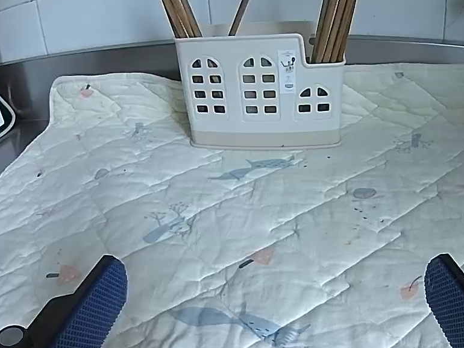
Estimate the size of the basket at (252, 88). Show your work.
Actual size ≈ 18.6 cm
Opposite edges: (184, 89), (342, 82)
Size in pixels = √((342 - 184)² + (89 - 82)²) = 158 px
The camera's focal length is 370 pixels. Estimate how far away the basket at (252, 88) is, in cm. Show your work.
Distance from the camera = focal length · actual size / size in pixels = 370 · 18.6 / 158 = 43.6 cm
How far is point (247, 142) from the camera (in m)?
0.46
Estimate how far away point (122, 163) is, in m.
0.44
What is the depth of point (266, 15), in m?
0.49
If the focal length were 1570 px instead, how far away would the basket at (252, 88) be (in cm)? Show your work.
Distance from the camera = focal length · actual size / size in pixels = 1570 · 18.6 / 158 = 184.8 cm
